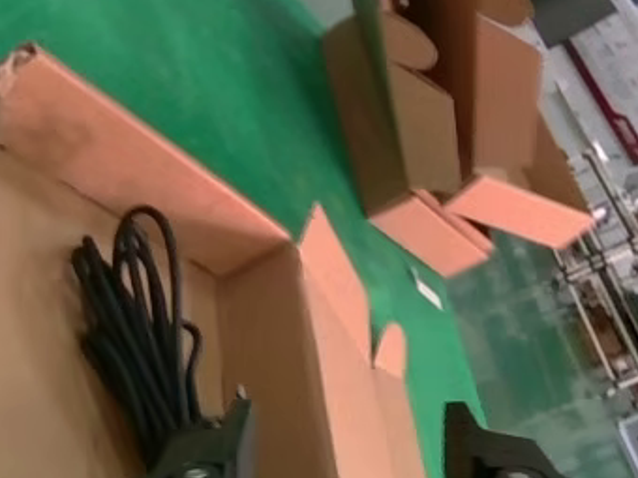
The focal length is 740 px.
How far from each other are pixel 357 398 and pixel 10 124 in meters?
0.19

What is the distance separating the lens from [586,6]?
422.5 cm

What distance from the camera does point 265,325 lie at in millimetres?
348

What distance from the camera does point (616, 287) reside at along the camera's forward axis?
3433mm

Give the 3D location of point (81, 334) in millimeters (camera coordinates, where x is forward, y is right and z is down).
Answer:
(274, -87, 34)

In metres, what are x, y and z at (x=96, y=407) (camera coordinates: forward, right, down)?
(0.268, -0.078, 0.059)

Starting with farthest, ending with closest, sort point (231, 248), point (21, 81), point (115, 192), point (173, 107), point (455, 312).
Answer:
1. point (455, 312)
2. point (173, 107)
3. point (231, 248)
4. point (115, 192)
5. point (21, 81)

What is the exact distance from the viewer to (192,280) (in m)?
0.35

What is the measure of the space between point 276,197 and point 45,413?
0.26 meters

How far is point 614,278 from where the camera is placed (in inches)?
135.46

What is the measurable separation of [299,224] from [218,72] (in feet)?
0.38

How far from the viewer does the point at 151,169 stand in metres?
0.30

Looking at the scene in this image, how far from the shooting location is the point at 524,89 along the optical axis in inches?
23.02

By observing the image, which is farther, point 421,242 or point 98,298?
point 421,242

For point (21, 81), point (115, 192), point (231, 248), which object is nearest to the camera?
point (21, 81)

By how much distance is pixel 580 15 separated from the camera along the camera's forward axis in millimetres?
4224

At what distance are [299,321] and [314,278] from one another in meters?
0.03

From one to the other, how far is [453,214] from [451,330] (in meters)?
0.10

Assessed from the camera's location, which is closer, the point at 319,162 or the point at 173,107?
the point at 173,107

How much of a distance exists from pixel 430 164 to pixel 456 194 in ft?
0.11

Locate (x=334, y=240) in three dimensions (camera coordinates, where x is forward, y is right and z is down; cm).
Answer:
(41.4, 0.9, 0.0)

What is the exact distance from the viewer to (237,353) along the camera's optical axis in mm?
345

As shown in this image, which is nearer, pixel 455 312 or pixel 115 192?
pixel 115 192
